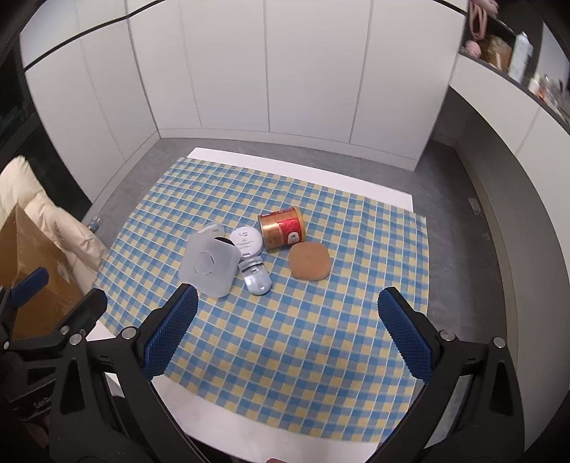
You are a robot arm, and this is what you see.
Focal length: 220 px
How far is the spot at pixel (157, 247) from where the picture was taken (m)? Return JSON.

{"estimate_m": 0.340}

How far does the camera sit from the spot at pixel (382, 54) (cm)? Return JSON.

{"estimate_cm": 68.5}

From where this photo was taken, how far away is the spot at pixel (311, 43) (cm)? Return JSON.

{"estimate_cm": 73.5}

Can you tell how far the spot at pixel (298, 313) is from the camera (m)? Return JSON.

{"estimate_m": 0.283}

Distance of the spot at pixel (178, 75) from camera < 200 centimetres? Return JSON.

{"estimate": true}

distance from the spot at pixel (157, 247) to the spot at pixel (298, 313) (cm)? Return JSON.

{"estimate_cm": 26.5}

